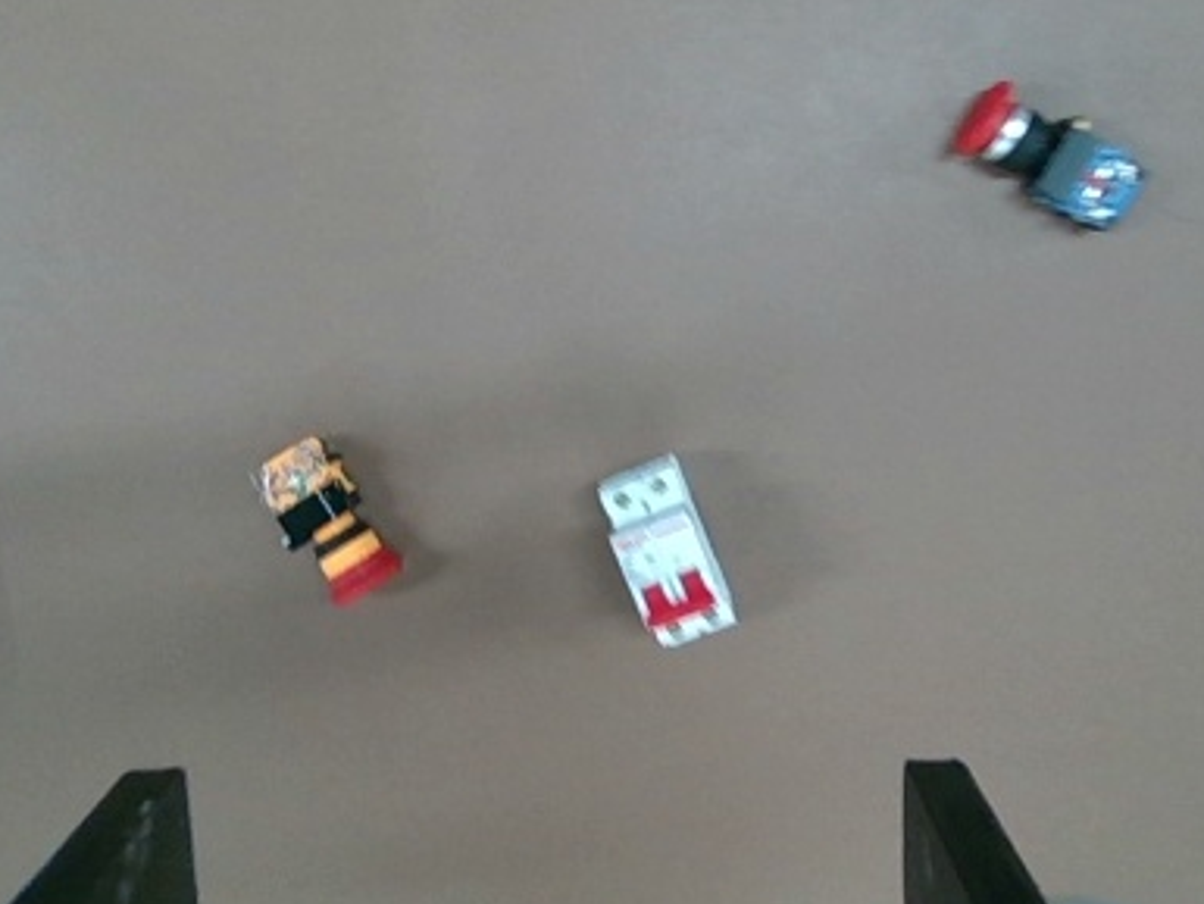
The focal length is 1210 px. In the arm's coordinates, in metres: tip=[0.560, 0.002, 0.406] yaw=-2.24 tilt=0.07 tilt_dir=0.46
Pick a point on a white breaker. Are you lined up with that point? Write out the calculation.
White breaker: pixel (664, 552)
Going straight down, the gripper lands at: (654, 397)
Gap right in the picture ≈ 0.006 m
Gap up in the picture ≈ -0.058 m
Picture right, in the arm's axes = (cos(yaw), sin(yaw)) = (cos(-2.24), sin(-2.24)) = (-0.620, -0.784)
Picture up, in the arm's axes = (-sin(yaw), cos(yaw)) = (0.784, -0.620)
Move = gap right · picture right + gap up · picture up = 0.006 · (-0.620, -0.784) + (-0.058) · (0.784, -0.620) = (-0.049, 0.031) m
New position = tip + move = (0.560, 0.002) + (-0.049, 0.031) = (0.511, 0.033) m
Length of the move = √((-0.049)² + 0.031²) = 0.058 m
Lined up (within 0.02 m)? 0.058 ≥ 0.02, so no
